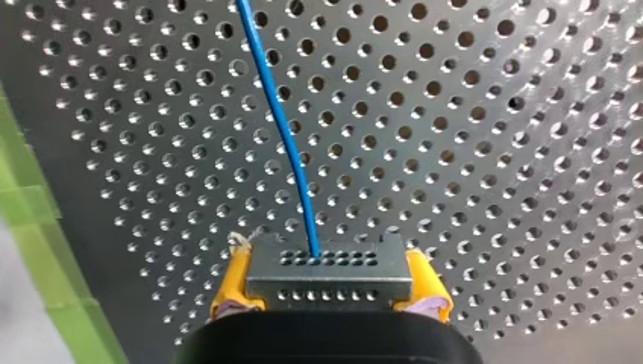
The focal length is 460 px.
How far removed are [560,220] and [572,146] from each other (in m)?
0.045

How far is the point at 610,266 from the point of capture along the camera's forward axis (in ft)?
0.908

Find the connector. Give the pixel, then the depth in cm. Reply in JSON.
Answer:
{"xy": [328, 267], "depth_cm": 12.5}

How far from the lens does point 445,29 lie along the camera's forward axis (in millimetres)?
237

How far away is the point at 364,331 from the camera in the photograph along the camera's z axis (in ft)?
0.301

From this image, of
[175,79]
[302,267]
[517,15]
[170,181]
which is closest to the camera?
[302,267]

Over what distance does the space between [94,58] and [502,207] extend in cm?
25.0

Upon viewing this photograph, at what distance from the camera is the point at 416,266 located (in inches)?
5.30

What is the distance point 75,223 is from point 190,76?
0.132 m

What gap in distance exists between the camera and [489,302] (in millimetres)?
295

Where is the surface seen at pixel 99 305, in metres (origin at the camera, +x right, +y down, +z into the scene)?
(-0.161, 0.080, 0.329)

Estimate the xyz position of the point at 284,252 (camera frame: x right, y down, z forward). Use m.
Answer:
(-0.011, 0.017, 0.133)

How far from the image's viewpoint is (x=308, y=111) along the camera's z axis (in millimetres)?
259

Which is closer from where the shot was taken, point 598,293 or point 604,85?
point 604,85

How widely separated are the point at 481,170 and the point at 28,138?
0.275 meters

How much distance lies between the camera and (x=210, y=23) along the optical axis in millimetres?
246

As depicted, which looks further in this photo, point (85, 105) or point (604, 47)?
point (85, 105)

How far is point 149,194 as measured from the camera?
0.291 meters
